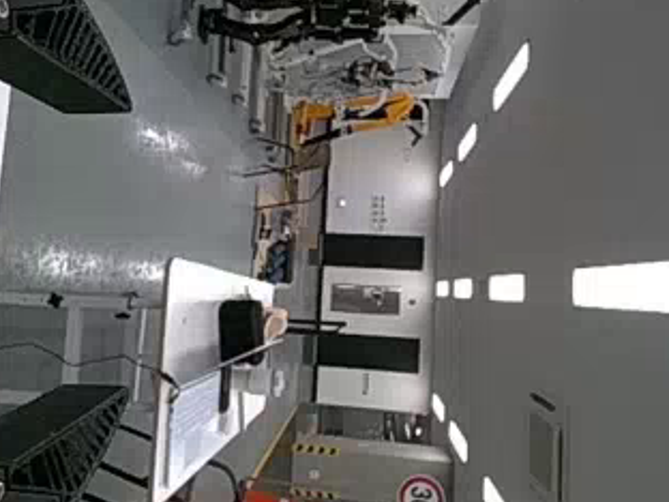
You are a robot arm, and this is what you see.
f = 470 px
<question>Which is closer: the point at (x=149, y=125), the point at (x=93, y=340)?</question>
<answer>The point at (x=93, y=340) is nearer the lens.</answer>
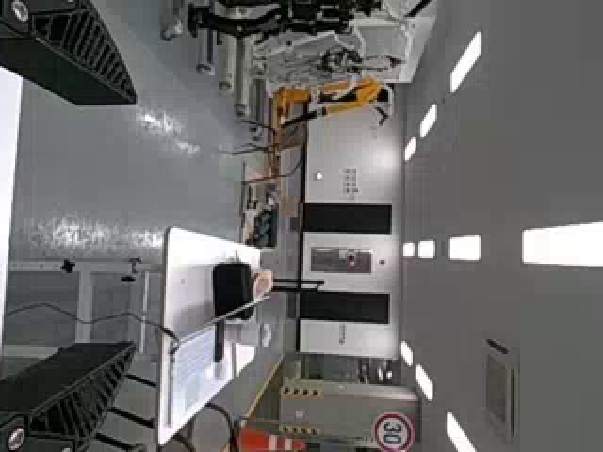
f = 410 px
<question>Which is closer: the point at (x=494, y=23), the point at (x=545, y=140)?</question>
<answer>The point at (x=545, y=140) is nearer the lens.</answer>
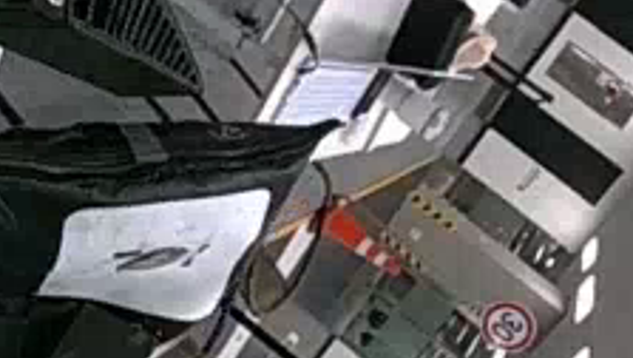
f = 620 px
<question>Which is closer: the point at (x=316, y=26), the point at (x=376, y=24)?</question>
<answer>The point at (x=316, y=26) is nearer the lens.</answer>
